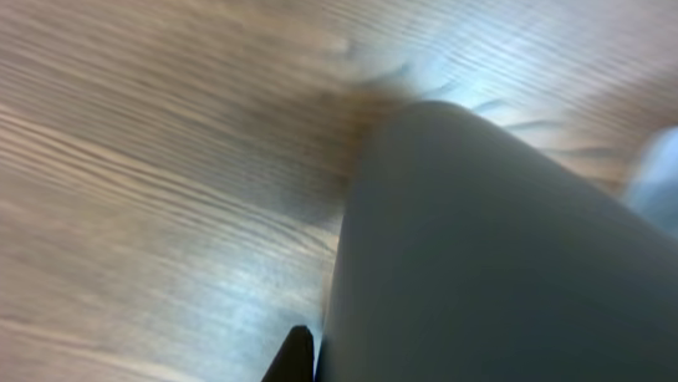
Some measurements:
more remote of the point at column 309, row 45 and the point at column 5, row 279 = point at column 5, row 279
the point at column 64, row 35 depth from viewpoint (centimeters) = 24.6
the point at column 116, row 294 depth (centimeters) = 29.9
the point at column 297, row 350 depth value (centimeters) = 7.8
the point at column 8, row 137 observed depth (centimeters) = 26.4
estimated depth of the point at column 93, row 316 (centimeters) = 30.5
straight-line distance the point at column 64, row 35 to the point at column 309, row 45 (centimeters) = 15.3
